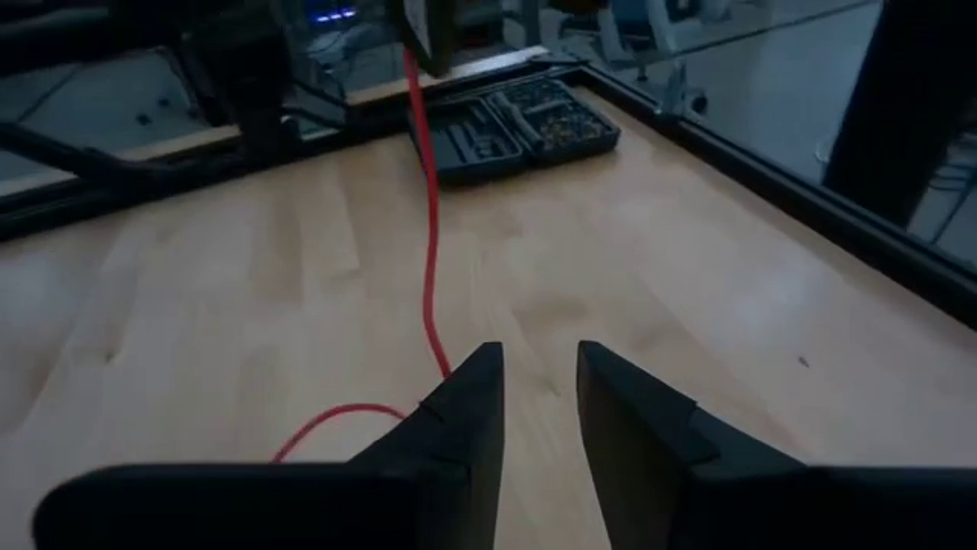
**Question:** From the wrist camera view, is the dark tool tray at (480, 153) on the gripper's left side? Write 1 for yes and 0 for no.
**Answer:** 1

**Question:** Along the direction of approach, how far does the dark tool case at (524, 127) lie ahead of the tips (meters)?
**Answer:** Roughly 0.390 meters.

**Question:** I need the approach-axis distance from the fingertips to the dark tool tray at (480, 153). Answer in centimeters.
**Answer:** 37.9 centimeters along the approach axis.

